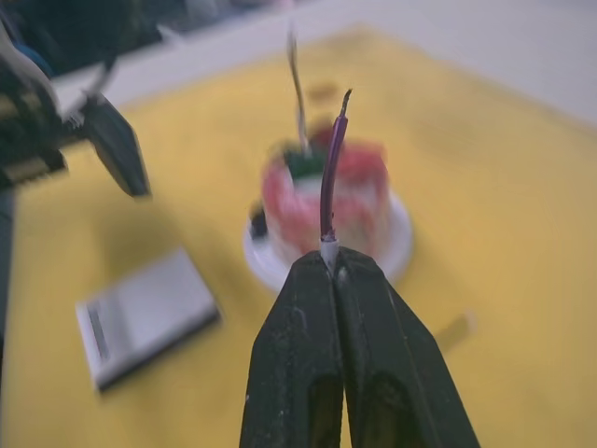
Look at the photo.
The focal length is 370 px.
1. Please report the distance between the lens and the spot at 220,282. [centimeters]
25.5 cm
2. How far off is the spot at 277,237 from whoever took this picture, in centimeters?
22.7 cm
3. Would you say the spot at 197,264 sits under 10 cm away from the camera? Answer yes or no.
No
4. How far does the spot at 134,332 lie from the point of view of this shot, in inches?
9.1 in
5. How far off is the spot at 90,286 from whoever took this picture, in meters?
0.266 m
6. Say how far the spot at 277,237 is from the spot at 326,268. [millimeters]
145 mm
